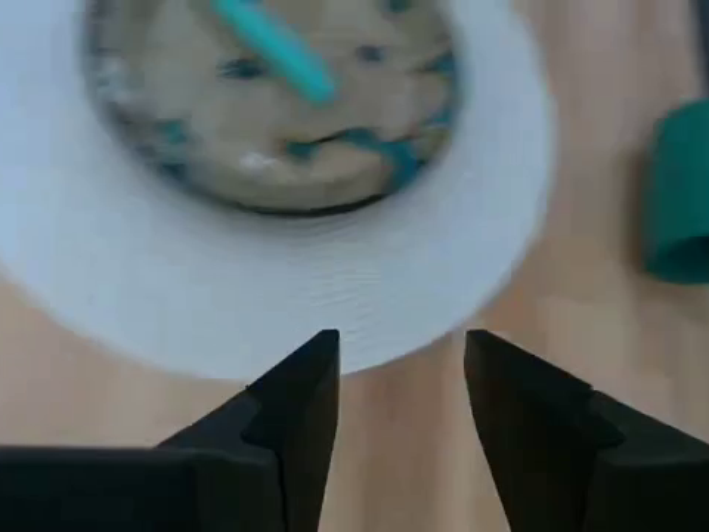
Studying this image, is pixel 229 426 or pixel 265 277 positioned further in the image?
pixel 265 277

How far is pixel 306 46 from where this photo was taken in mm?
297

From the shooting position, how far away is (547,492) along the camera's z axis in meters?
0.070

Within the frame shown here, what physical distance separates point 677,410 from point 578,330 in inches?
3.13

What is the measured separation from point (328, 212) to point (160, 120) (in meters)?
0.105

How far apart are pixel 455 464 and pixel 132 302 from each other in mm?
190

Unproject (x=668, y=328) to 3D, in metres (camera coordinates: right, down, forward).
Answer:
(0.204, 0.041, 0.305)

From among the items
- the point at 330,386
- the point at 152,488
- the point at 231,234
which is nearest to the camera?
the point at 152,488

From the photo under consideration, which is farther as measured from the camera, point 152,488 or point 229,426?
point 229,426

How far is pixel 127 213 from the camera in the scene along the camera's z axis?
25.5cm

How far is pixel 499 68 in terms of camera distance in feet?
1.096

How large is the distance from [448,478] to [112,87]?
0.272 m

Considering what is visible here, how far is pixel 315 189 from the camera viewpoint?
264 mm

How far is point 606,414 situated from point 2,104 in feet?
1.035

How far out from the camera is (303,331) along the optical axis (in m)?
0.257

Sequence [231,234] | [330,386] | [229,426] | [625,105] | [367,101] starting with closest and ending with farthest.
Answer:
[229,426]
[330,386]
[231,234]
[367,101]
[625,105]

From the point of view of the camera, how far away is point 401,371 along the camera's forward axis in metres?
0.264

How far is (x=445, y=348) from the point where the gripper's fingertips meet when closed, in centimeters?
17.0

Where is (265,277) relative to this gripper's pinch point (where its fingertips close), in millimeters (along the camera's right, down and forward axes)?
(-60, -14, 151)

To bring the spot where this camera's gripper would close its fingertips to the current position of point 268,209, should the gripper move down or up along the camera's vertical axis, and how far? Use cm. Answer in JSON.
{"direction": "up", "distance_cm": 4.9}

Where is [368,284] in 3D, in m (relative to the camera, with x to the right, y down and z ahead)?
(0.008, 0.010, 0.271)

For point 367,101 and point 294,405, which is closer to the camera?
point 294,405

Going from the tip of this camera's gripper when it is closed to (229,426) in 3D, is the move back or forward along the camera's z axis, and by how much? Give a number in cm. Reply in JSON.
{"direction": "back", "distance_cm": 4.6}

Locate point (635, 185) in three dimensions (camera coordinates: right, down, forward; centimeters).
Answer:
(19.8, -5.7, 33.2)

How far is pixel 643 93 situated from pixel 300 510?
0.405 m

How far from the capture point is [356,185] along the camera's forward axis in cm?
26.8

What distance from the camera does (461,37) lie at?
334mm
